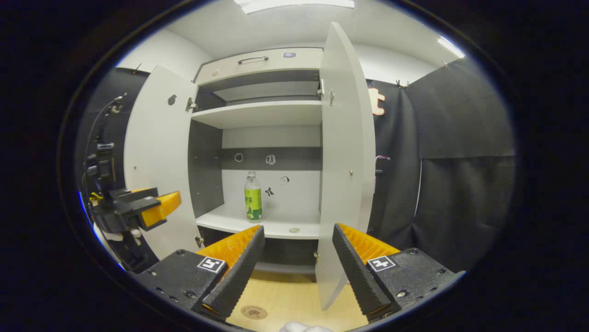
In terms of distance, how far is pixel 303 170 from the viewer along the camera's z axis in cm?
65.1

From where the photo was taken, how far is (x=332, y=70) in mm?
231

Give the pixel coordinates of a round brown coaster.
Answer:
[253,312]

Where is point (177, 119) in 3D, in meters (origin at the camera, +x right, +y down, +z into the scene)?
(-0.380, -0.183, 0.334)

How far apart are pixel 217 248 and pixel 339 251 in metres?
0.103

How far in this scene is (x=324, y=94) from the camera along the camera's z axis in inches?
13.71

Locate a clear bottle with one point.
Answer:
(253, 197)

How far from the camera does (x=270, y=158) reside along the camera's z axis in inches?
25.80

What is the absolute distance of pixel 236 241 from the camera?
0.343 feet

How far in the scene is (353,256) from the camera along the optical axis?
0.081m

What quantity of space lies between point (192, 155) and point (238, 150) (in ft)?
0.808

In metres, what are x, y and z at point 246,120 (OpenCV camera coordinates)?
(-0.190, -0.220, 0.527)

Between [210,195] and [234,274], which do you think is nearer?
[234,274]

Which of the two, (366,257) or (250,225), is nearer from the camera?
(366,257)

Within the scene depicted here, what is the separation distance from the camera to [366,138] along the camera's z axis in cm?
14.2

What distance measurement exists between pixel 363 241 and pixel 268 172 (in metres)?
0.593

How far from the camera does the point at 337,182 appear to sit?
0.252m

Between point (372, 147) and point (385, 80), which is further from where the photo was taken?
point (385, 80)

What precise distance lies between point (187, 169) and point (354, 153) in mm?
513
